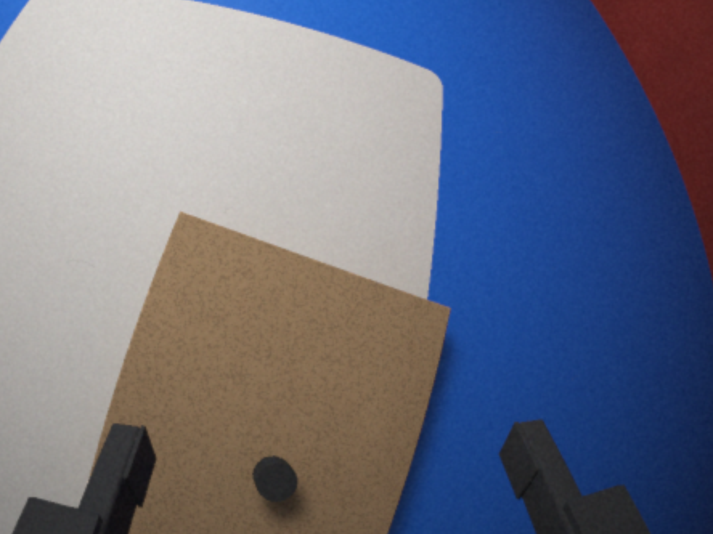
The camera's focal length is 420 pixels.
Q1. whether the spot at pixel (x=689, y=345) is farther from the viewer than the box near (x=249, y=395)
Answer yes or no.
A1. Yes

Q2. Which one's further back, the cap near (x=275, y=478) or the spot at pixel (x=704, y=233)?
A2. The spot at pixel (x=704, y=233)

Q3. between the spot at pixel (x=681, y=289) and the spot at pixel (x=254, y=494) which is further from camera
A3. The spot at pixel (x=681, y=289)

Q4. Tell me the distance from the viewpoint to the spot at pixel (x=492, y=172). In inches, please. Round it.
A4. Around 11 inches

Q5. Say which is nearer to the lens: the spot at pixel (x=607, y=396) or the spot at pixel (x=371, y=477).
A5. The spot at pixel (x=371, y=477)

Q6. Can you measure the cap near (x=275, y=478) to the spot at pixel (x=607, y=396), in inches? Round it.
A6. Around 10 inches

